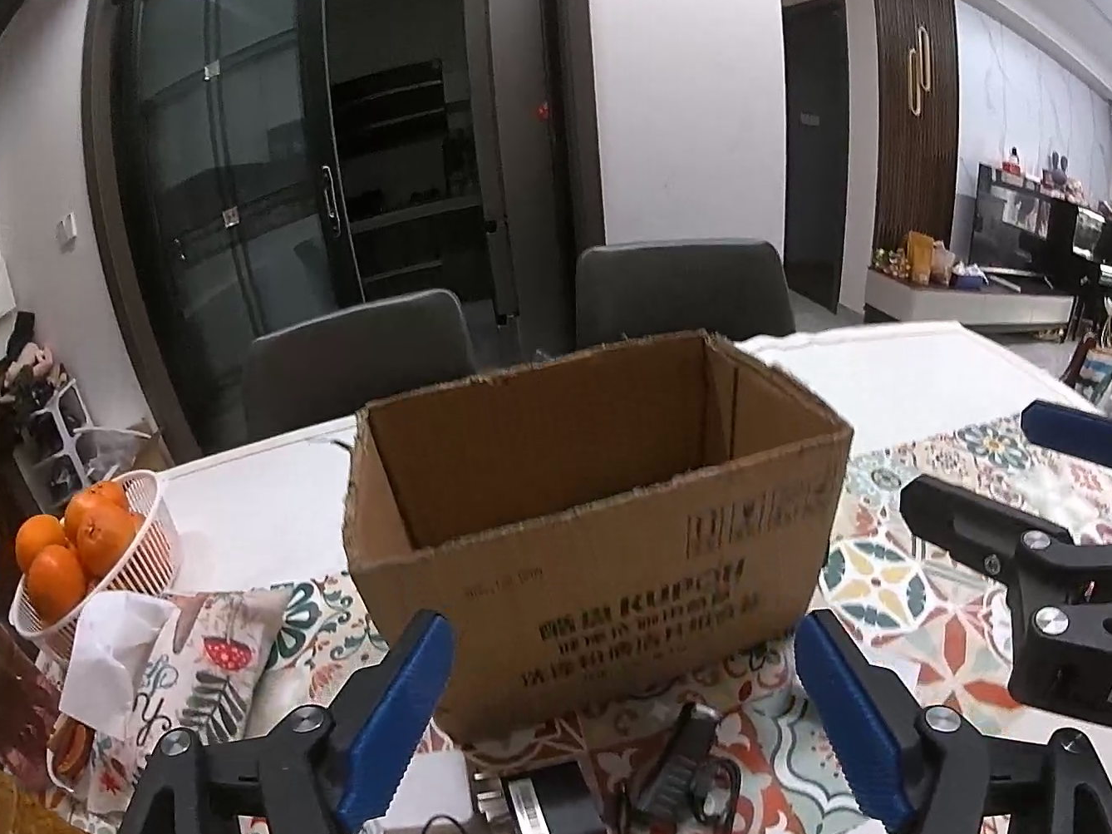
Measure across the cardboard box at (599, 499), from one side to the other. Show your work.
Physical span ≈ 20.2 cm
Edges: (564, 357), (647, 687)
Span in the image = √((647 - 564)² + (687 - 357)²) = 340 px
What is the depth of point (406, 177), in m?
2.638
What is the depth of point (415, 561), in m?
0.172
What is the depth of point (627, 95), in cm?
108.8
